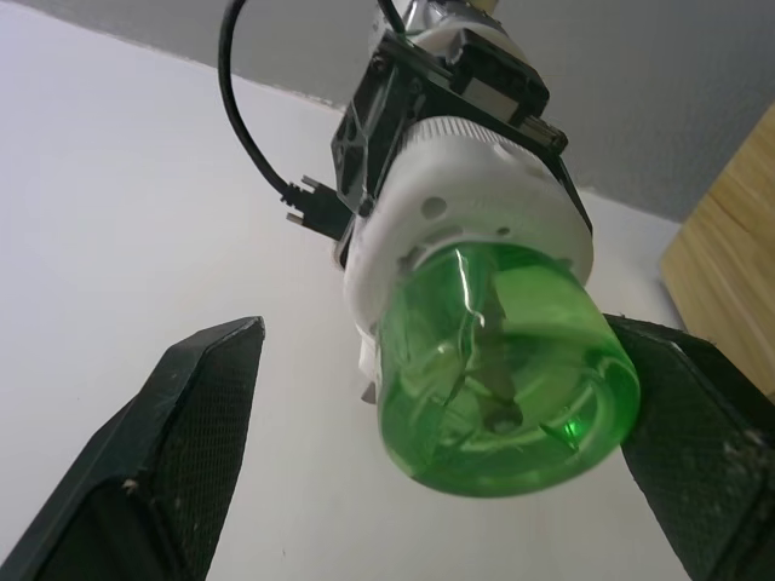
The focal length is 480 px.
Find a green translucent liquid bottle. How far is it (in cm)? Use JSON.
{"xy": [510, 392], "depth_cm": 8.4}
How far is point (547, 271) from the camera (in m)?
0.099
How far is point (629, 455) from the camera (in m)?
0.084
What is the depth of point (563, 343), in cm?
7.9
